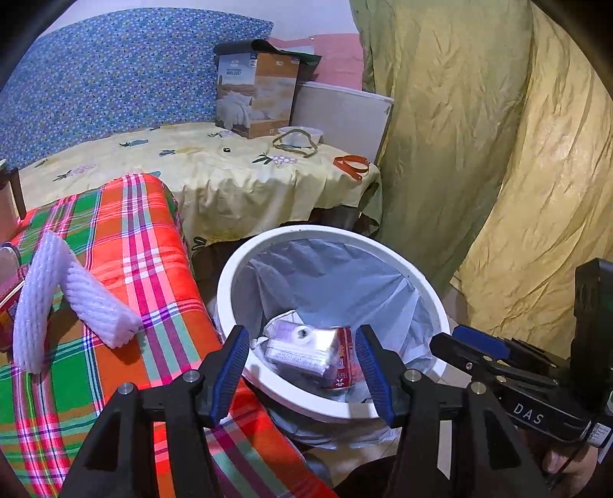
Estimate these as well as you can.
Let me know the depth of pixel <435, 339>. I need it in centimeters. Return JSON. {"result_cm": 14.5}
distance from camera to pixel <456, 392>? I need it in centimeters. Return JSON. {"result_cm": 6.2}
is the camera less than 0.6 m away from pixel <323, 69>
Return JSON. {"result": false}
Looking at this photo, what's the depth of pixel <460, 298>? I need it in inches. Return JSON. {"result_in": 36.5}
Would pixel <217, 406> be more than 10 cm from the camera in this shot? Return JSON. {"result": false}
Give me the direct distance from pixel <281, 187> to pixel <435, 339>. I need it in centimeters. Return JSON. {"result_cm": 62.3}
